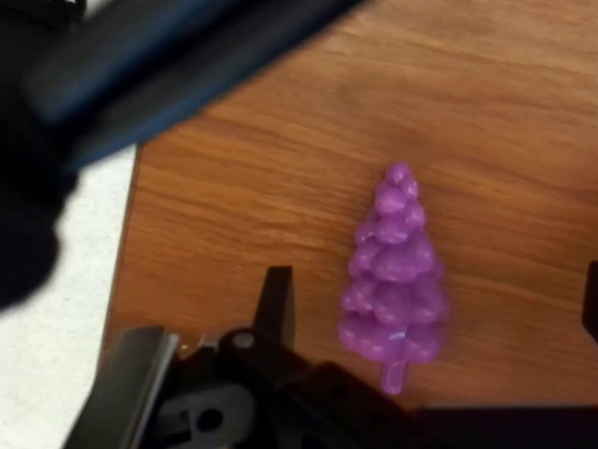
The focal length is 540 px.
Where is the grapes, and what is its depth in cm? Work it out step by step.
Pixel: (394, 273)
Edges: (348, 272), (442, 285)
Span in the image = sqrt((442 - 348)^2 + (285 - 272)^2) = 95 px
Real span: about 3.3 cm
Depth = focal length * real span / span in the image = 540 * 3.3 / 95 = 18.8 cm
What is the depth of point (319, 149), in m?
0.214
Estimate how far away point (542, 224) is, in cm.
21.7
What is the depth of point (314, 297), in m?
0.223
